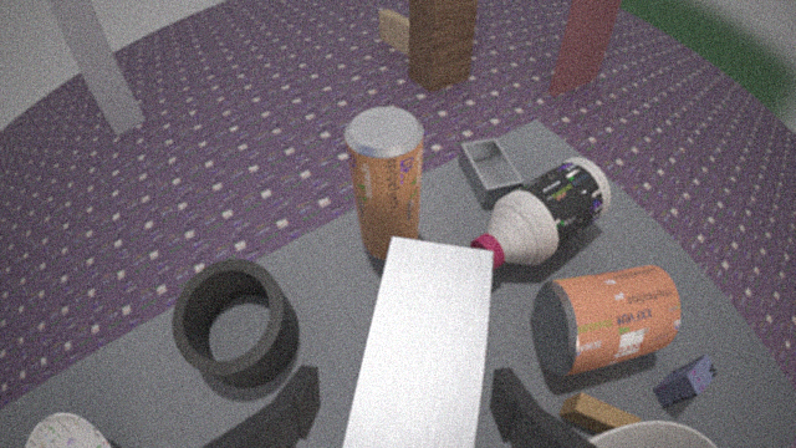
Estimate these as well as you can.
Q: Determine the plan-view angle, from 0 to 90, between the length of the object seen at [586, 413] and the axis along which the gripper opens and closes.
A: ~30 degrees.
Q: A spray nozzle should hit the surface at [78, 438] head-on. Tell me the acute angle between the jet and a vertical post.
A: ~41 degrees.
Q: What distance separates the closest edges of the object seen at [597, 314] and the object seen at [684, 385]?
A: ~29 millimetres.
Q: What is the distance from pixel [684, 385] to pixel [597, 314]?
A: ~115 millimetres.
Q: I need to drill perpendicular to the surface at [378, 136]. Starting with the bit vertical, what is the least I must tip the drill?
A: ~0 degrees.
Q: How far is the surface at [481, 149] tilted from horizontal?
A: ~90 degrees.
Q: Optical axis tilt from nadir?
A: ~36 degrees.
